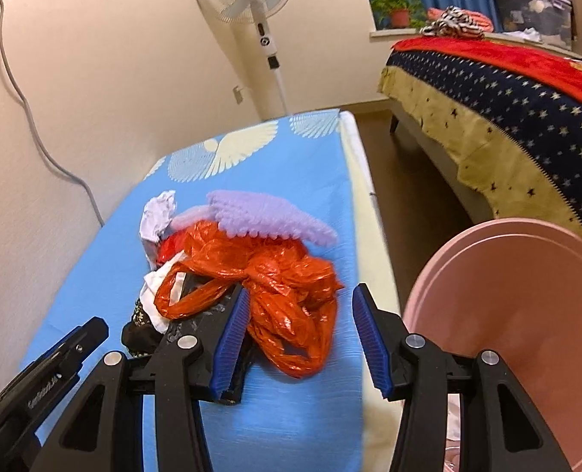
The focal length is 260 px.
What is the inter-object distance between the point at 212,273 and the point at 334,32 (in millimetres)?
1486

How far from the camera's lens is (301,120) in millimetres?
482

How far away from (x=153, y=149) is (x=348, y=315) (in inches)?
25.28

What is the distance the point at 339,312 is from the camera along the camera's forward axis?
168mm

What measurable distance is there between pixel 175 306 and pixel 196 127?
80.5 centimetres

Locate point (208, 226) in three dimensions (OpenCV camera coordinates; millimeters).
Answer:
(-62, -7, 192)

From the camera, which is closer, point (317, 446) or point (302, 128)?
point (317, 446)

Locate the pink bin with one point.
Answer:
(558, 290)

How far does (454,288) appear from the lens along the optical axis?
0.211 metres

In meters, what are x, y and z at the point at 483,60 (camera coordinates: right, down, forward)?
(0.314, -0.287, 0.271)

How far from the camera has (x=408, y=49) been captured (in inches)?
23.62

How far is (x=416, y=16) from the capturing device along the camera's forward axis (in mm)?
1104

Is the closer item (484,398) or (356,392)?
(484,398)

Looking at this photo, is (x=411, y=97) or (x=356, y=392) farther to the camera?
(x=411, y=97)

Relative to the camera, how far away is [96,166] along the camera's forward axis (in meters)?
0.405

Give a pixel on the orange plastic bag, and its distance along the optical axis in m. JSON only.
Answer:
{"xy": [282, 290], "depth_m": 0.158}

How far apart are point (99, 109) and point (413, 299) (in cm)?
62.7

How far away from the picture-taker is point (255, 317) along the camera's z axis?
0.494 ft

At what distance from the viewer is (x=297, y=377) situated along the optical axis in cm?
13.8
